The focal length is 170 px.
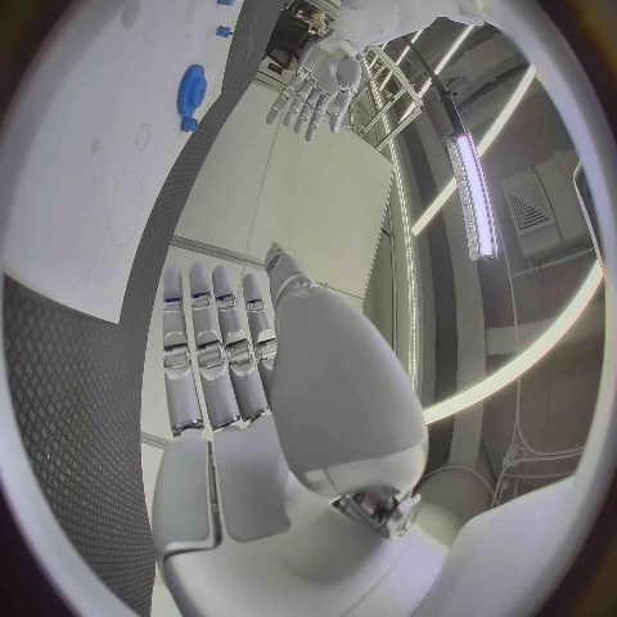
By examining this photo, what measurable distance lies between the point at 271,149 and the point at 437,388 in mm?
2420

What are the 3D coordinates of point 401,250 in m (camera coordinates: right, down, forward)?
(1.267, -0.587, 1.946)

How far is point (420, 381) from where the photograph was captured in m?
1.562

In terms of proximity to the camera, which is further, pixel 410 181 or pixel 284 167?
pixel 410 181

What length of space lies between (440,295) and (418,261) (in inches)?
16.92

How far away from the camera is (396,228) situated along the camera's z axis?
2.004 m

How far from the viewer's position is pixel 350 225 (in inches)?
41.54

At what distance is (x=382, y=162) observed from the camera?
1.014m

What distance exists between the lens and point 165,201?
215 mm

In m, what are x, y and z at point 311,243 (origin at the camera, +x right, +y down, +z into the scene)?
(0.058, -0.306, 1.005)

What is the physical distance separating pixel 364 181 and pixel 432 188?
1.357 metres

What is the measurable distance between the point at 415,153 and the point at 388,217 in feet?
2.759

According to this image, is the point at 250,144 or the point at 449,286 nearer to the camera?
the point at 250,144

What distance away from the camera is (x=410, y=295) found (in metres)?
1.777

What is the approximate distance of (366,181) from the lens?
1.015 metres

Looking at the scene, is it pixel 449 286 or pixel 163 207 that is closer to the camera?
pixel 163 207

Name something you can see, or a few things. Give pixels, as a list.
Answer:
- blue gear [192,94]
- task board [91,207]

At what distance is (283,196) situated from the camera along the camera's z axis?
0.897 metres
